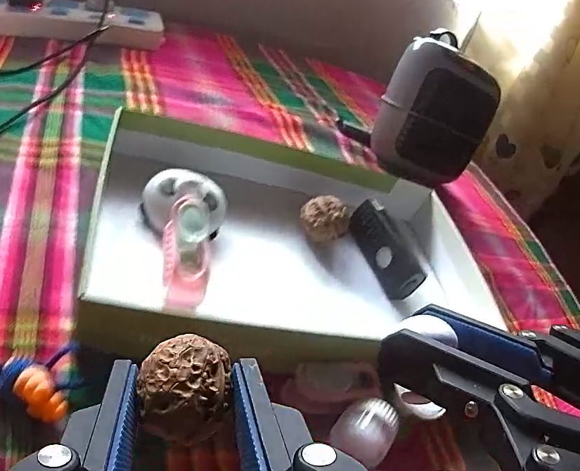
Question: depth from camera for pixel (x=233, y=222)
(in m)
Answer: 0.255 metres

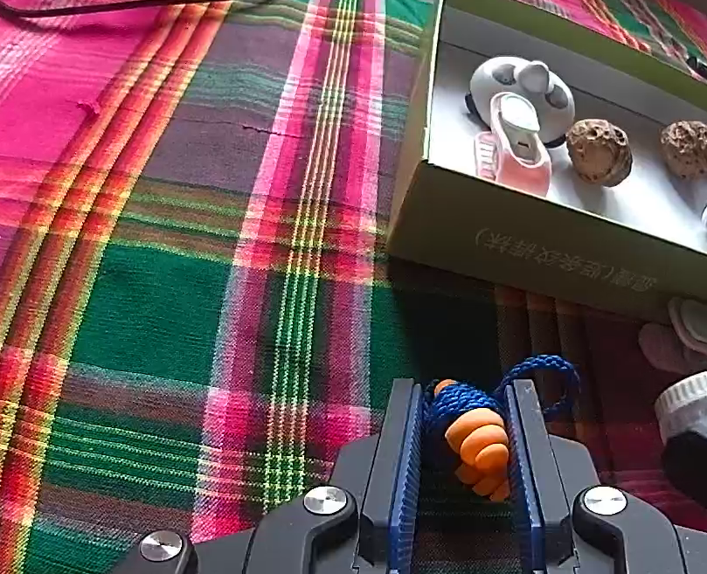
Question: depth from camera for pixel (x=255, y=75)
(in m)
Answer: 0.194 metres

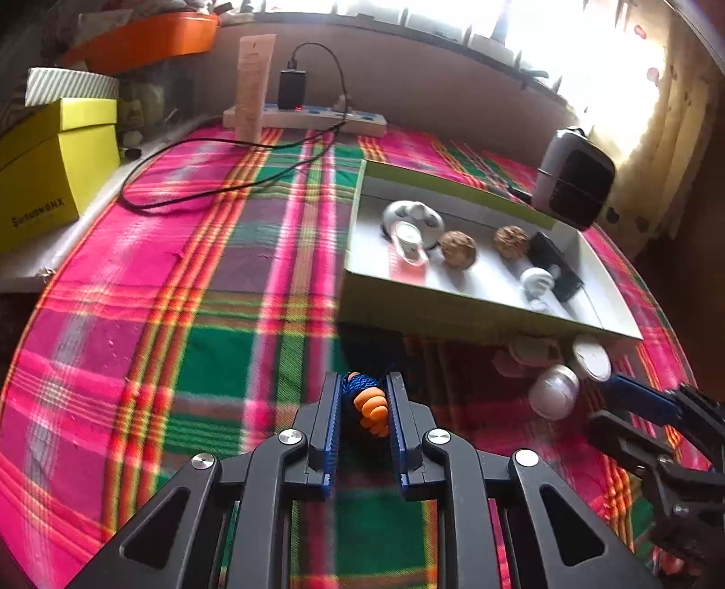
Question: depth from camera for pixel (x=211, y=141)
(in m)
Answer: 0.305 metres

